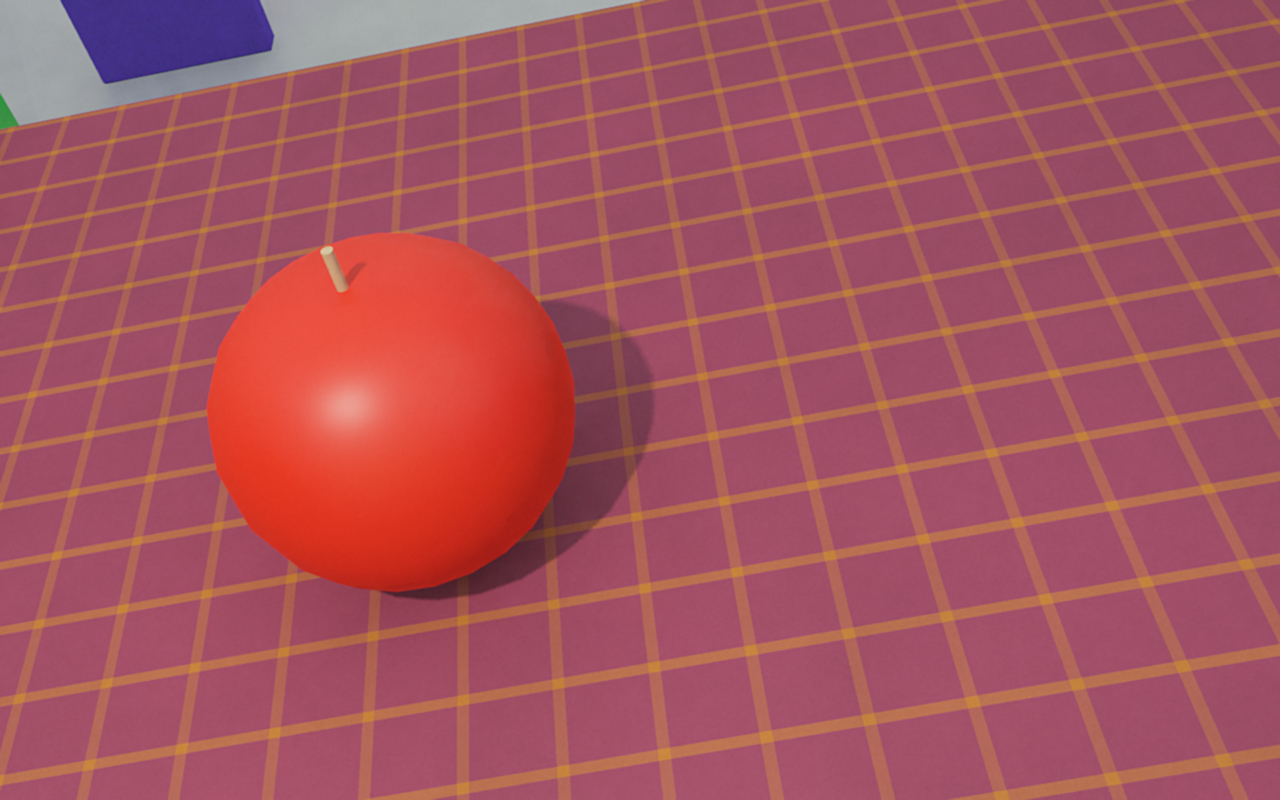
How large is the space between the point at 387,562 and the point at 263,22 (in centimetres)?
205.8

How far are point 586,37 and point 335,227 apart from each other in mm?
118

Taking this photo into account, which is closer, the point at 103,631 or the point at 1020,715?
the point at 1020,715

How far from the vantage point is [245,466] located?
0.922 feet

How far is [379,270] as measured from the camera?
0.939ft

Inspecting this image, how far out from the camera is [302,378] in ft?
0.896

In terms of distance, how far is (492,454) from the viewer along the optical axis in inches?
11.01

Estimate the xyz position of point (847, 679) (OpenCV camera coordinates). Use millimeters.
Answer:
(43, 58, 286)

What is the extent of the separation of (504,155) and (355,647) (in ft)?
0.607

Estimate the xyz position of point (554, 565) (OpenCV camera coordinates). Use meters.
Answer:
(-0.020, 0.039, 0.320)

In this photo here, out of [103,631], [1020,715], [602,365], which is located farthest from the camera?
[602,365]

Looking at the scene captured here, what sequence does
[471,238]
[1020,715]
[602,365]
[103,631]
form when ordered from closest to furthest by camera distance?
[1020,715]
[103,631]
[602,365]
[471,238]

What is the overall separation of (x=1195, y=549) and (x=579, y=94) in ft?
0.825

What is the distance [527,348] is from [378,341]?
0.106 feet

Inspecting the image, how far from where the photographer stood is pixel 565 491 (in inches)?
13.19

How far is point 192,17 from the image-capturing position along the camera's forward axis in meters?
2.134

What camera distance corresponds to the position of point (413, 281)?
0.931 feet

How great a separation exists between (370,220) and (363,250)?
136 millimetres

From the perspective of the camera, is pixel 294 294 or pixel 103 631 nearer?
pixel 294 294

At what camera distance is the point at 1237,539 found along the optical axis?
294 mm

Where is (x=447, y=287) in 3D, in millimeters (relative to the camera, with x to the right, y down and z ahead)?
(-40, -23, 285)

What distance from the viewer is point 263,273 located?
1.365ft
